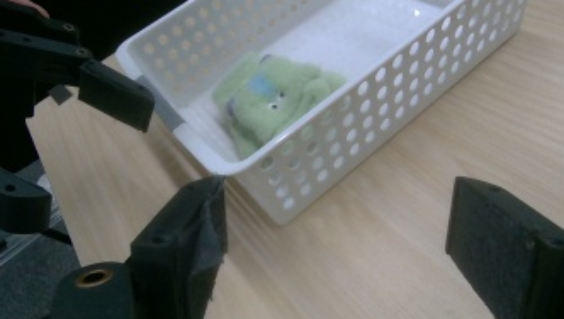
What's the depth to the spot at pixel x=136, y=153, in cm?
Roughly 36.7 centimetres.
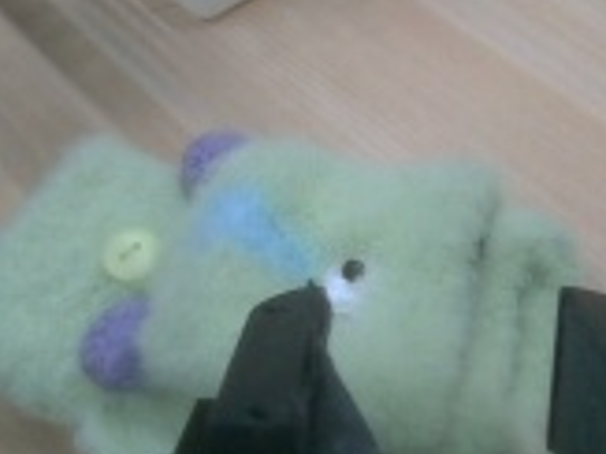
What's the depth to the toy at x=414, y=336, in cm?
Roughly 10.6 centimetres.
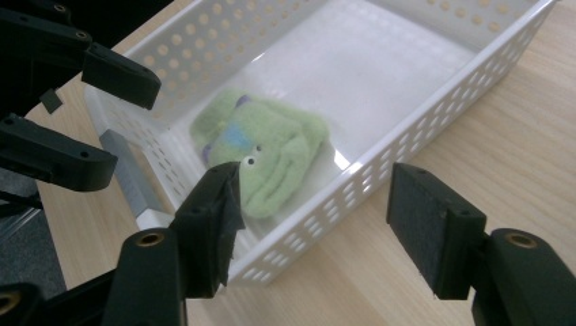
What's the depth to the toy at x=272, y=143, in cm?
Roughly 20.6 centimetres.
